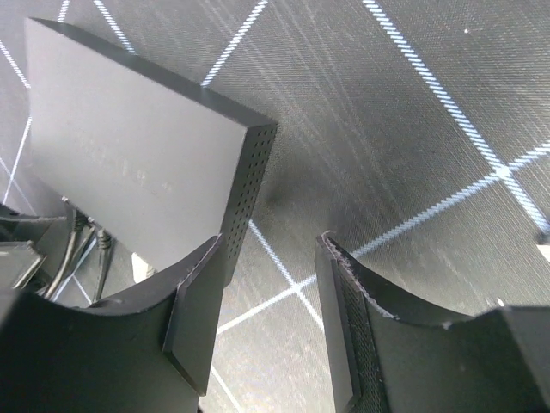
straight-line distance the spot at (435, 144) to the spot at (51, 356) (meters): 0.123
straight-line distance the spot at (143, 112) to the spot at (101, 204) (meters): 0.071
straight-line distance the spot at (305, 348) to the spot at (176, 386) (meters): 0.113
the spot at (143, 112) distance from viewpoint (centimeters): 15.8
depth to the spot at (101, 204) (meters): 0.198
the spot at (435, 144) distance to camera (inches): 4.7
